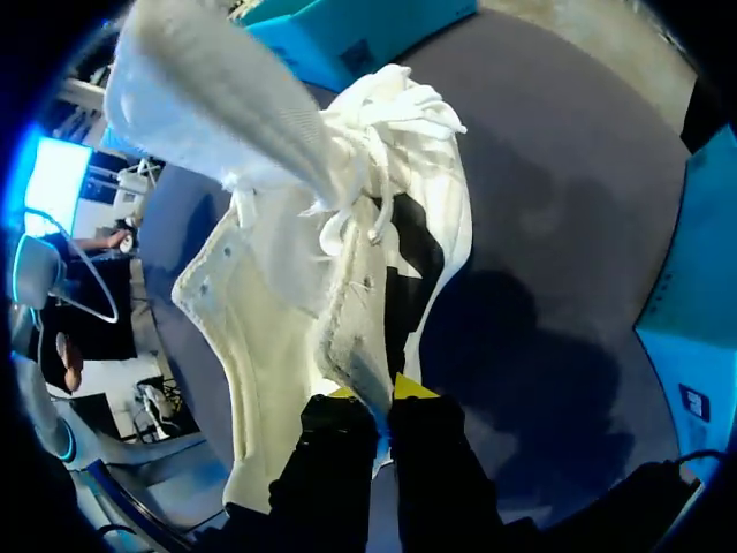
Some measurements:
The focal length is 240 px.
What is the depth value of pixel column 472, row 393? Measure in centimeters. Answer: 18.6
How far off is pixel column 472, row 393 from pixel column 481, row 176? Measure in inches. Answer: 7.6
